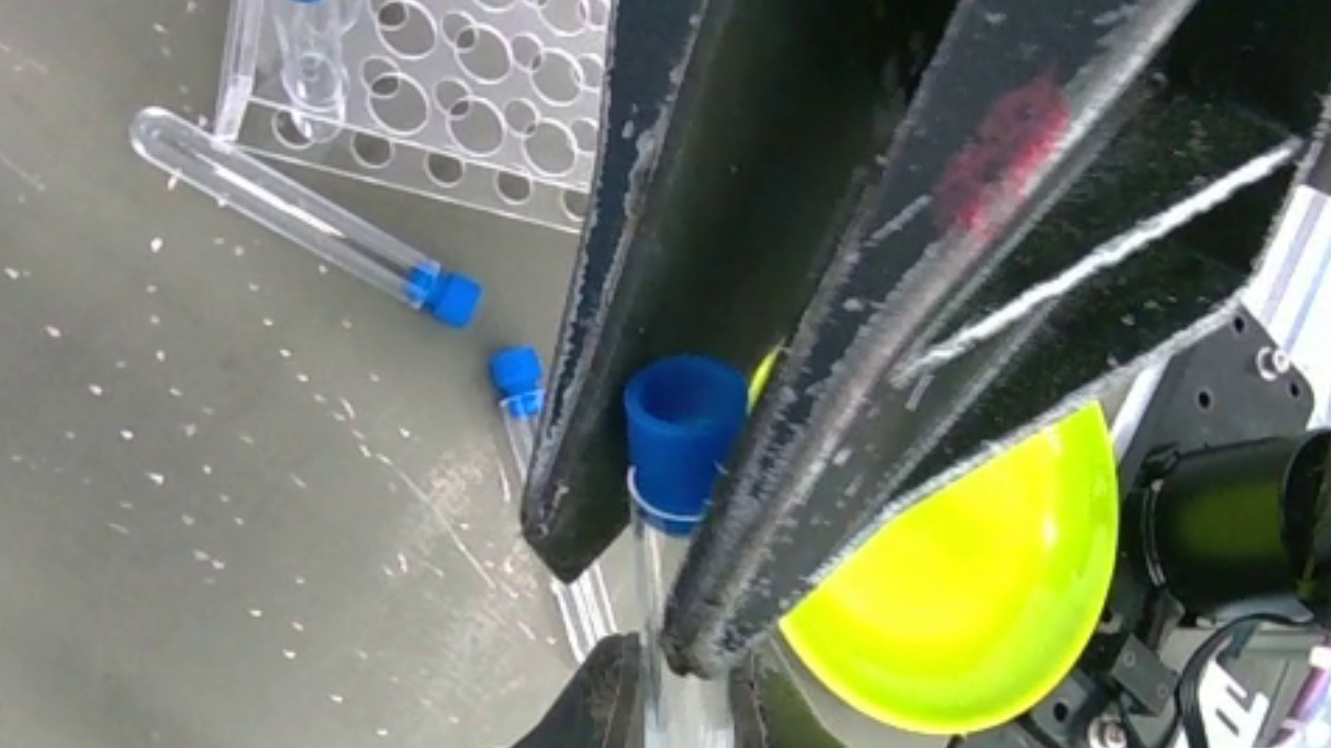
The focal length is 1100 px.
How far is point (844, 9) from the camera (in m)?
0.106
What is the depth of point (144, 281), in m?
0.256
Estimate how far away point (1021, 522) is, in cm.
37.3
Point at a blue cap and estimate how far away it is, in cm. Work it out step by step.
Pixel: (682, 427)
Edges: (640, 514), (703, 355)
Apparent size = sqrt((703 - 640)^2 + (514 - 355)^2) = 171 px
Real size: about 1.8 cm
Distance = focal length * real size / apparent size = 1100 * 1.8 / 171 = 11.6 cm
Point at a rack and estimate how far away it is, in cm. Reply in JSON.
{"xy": [502, 46], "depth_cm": 27.6}
